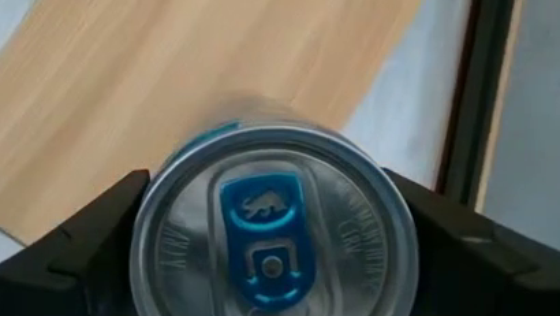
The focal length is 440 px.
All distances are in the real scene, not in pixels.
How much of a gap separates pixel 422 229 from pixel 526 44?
0.637 m

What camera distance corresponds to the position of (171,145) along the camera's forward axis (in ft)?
0.841

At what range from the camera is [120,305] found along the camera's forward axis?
75 millimetres

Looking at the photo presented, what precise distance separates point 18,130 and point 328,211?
0.225m

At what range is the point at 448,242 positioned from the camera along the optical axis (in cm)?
7.6

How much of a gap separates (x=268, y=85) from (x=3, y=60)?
0.516 feet

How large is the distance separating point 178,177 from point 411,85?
0.948 feet

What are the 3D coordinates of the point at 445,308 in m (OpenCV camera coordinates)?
(0.026, 0.024, 0.078)

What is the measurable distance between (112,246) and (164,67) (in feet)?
0.658

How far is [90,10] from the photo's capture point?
0.244 m

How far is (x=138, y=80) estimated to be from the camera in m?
0.251

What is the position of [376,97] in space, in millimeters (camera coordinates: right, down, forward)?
(68, -44, 331)

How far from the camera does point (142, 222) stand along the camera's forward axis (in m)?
0.077

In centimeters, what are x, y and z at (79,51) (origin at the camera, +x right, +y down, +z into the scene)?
(-11.7, -6.2, 24.4)

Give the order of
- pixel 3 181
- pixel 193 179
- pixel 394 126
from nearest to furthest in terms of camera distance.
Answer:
pixel 193 179 < pixel 3 181 < pixel 394 126

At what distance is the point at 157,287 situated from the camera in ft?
0.257

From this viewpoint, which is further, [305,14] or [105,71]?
[305,14]

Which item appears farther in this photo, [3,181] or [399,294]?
[3,181]

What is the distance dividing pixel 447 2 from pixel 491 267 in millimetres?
318

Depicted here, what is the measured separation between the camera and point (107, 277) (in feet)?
0.225

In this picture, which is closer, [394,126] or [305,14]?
[305,14]

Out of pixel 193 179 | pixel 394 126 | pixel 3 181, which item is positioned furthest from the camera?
pixel 394 126

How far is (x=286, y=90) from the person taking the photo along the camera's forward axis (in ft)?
0.884
